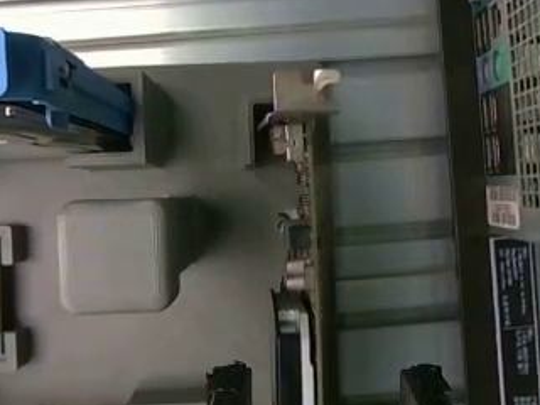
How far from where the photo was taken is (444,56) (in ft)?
0.961

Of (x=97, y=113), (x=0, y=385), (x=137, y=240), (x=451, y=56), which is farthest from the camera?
(x=0, y=385)

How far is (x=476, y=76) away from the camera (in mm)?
292

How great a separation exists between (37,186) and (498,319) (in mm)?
219

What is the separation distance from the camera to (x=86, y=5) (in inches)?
12.31

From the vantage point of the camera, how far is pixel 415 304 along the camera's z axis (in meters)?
0.315

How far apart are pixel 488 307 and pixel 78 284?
0.196 metres

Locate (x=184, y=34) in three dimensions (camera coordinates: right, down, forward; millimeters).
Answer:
(-40, -79, 312)

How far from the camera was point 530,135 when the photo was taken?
0.791 feet

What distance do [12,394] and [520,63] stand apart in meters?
0.265

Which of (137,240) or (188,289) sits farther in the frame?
(188,289)

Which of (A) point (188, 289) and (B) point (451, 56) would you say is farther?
(A) point (188, 289)

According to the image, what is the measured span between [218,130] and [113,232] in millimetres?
147

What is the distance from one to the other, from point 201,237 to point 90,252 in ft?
0.468

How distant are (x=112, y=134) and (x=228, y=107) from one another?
0.070 metres

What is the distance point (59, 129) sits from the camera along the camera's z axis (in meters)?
0.191

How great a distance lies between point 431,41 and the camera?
30.9 cm

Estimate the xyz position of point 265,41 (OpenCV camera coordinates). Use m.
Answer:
(-0.002, -0.076, 0.311)

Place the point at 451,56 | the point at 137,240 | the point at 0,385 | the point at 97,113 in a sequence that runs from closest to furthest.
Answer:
the point at 137,240, the point at 97,113, the point at 451,56, the point at 0,385

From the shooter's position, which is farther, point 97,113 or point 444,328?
point 444,328

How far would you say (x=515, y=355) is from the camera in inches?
11.70

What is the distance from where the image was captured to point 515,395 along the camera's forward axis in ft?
0.977

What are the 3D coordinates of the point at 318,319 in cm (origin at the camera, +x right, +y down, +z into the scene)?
(1.7, 4.1, 23.4)
